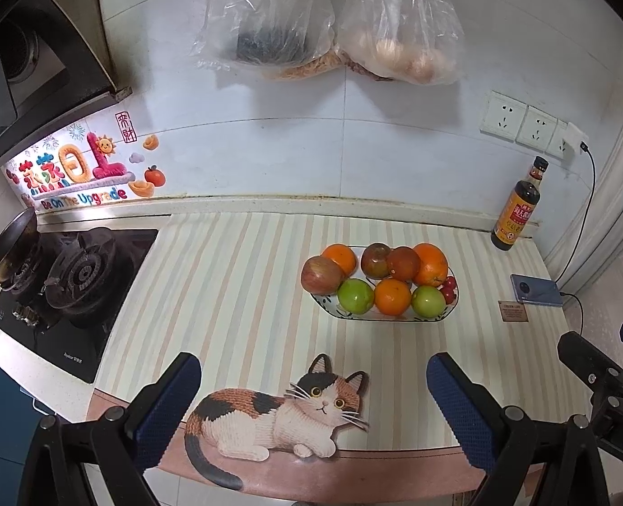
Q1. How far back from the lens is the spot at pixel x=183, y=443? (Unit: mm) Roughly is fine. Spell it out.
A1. three hundred fourteen millimetres

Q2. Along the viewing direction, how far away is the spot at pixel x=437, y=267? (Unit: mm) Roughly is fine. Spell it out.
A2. four hundred thirty-four millimetres

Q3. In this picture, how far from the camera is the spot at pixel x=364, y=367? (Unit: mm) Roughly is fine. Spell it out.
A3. four hundred one millimetres

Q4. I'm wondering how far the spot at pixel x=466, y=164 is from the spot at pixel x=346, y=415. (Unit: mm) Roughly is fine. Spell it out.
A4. five hundred twenty millimetres

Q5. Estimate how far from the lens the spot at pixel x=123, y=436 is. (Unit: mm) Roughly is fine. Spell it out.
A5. fifty-five millimetres

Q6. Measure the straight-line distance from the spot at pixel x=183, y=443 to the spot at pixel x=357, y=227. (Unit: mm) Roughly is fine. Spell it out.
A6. five hundred thirty-eight millimetres

